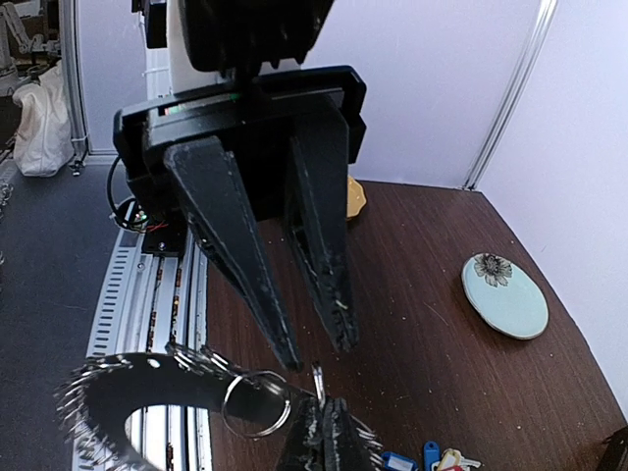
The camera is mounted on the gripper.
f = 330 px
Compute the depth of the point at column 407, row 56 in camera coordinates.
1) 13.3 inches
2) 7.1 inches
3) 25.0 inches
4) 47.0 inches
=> 3)
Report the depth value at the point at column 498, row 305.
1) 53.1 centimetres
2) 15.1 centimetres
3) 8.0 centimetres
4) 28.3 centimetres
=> 1)
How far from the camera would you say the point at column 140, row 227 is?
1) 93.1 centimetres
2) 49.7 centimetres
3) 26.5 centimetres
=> 2)
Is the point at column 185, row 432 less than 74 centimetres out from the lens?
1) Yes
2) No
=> 1)
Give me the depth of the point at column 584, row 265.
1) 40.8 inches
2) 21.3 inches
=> 2)
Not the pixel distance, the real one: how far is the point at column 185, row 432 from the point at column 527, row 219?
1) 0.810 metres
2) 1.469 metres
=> 1)
